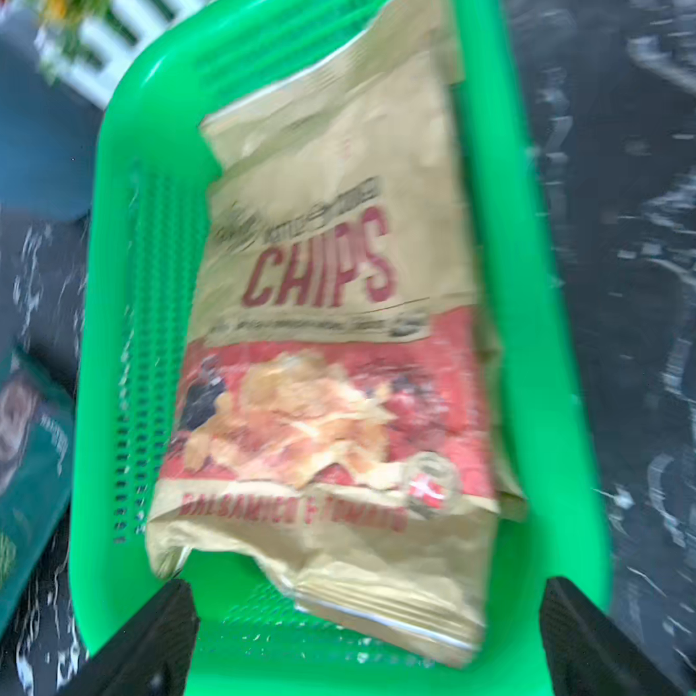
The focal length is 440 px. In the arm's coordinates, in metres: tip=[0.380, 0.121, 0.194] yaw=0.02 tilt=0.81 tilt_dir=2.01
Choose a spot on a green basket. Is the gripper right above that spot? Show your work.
Green basket: pixel (529, 287)
Where the gripper would land: (471, 532)
Error right in the image ≈ 0.034 m
Error up in the image ≈ 0.093 m
Image right, in the arm's axes = (cos(yaw), sin(yaw)) = (cos(0.02), sin(0.02)) = (1.000, 0.020)
Image up, in the arm's axes = (-sin(yaw), cos(yaw)) = (-0.020, 1.000)
Move = error right × image right + error up × image up = 0.034 × (1.000, 0.020) + 0.093 × (-0.020, 1.000) = (0.032, 0.094) m
Target = tip + move = (0.380, 0.121) + (0.032, 0.094) = (0.412, 0.215) m
Length of the move = √(0.032² + 0.094²) = 0.099 m
Lined up (within 0.02 m)? 0.099 ≥ 0.02, so no
